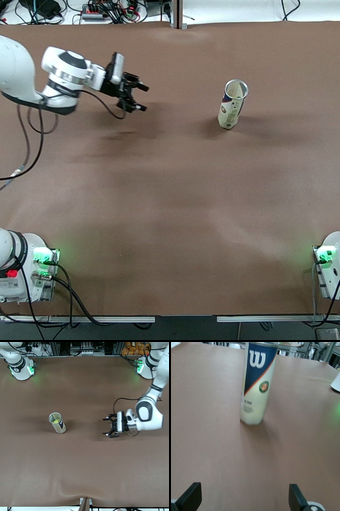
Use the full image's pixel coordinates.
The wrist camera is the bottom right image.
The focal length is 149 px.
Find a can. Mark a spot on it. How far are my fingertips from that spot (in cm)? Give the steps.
Where the fingertips would meet: pixel (245, 491), depth ≈ 16.4 cm
Can: pixel (258, 380), depth ≈ 34.1 cm
Forward = object depth - fingertip depth = 34.1 - 16.4 = 17.7 cm
Right of the fingertips ≈ 2.0 cm
Down from the fingertips ≈ -19.0 cm
Total distance = √(forward² + right² + down²) = √(17.7² + 2.0² + (-19.0)²) = 26.0 cm
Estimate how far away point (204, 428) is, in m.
0.39
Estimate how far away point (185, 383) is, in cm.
57.9
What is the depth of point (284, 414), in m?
0.50
